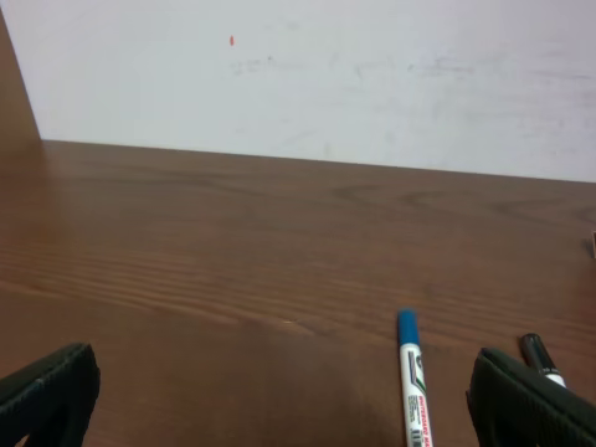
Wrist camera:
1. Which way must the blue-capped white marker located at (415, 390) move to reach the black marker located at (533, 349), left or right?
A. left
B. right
B
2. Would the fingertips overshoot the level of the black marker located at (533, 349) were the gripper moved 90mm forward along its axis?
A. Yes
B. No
B
